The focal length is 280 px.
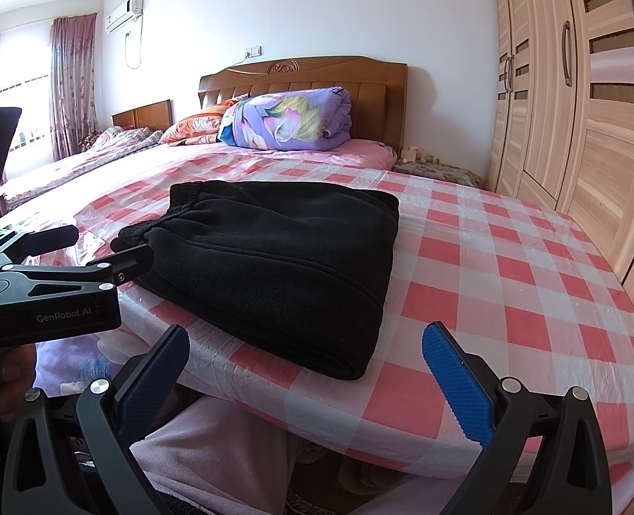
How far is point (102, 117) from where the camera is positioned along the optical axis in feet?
9.589

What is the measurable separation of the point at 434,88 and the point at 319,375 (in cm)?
189.1

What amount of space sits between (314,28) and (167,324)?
2151 mm

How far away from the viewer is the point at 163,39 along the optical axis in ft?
6.464

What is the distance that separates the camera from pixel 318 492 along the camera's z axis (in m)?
0.471

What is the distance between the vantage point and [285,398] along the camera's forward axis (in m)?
0.189

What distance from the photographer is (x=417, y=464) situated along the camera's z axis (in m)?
0.159

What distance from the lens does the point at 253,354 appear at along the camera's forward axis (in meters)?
0.214

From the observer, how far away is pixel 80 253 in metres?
0.332

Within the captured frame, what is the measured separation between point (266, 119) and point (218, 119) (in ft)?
1.495

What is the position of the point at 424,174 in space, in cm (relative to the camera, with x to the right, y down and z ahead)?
(60.6, -46.3, 144.7)

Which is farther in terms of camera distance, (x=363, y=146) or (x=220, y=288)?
(x=363, y=146)

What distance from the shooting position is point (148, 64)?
2.187 metres

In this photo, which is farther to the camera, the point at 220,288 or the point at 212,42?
the point at 212,42

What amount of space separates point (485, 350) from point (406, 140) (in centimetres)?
181.0

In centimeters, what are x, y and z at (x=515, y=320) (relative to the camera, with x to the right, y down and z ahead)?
(20.4, 6.6, 23.2)

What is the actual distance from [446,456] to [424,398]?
0.165 feet

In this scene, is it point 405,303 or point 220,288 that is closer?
point 220,288

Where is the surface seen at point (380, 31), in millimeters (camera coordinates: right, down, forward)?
(443, -1504, 1388)

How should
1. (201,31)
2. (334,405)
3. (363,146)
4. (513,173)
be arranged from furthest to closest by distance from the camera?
(201,31), (363,146), (513,173), (334,405)

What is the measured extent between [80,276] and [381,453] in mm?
224

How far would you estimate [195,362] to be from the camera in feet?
0.735

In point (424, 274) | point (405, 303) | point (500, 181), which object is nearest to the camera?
point (405, 303)
